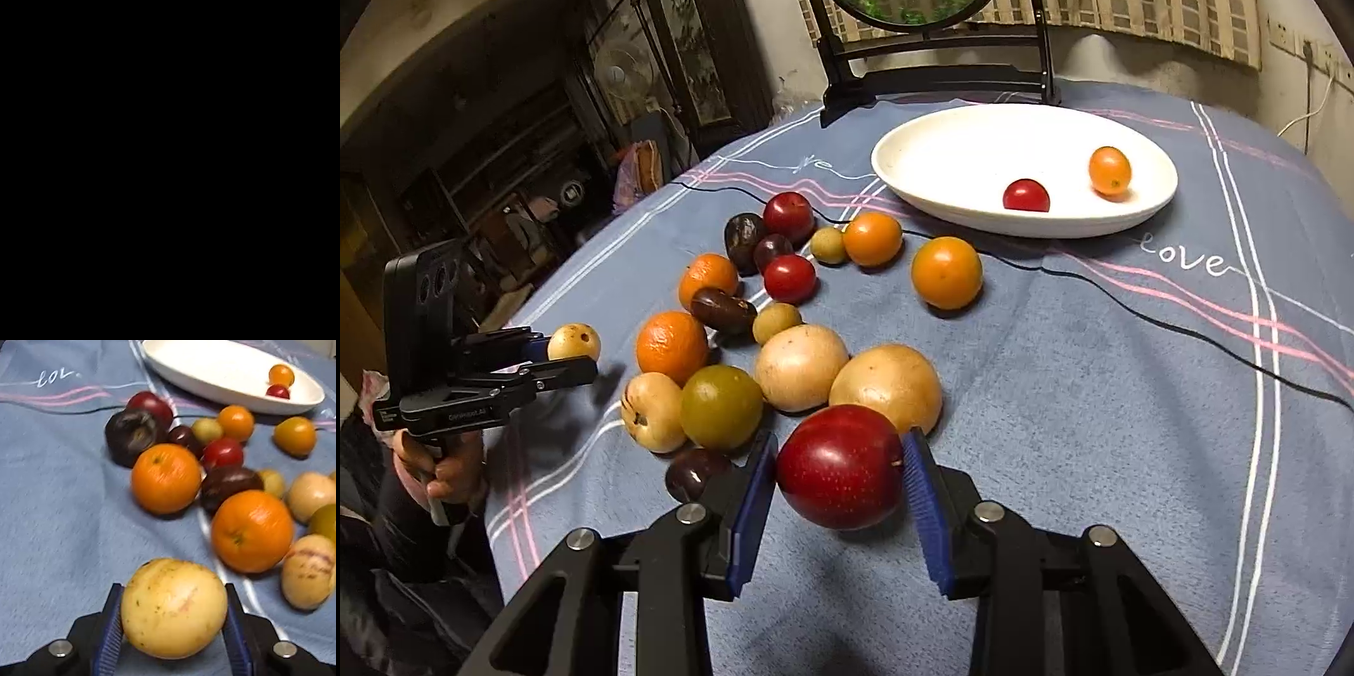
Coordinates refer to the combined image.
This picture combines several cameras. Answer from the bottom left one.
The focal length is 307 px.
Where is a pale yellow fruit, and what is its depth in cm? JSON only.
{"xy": [174, 607], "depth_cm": 9.2}
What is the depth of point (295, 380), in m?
0.41
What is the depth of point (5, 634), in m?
0.12
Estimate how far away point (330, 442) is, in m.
0.30
